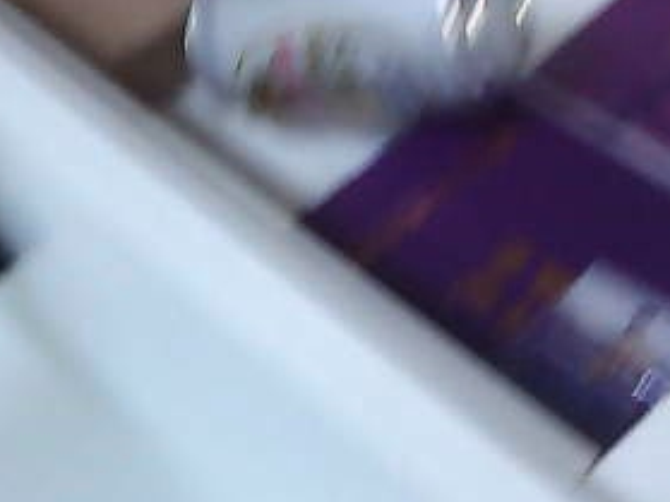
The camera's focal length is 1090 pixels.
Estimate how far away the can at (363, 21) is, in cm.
38.5
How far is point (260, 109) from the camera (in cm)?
40.4
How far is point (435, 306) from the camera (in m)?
0.351
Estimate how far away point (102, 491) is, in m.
0.545
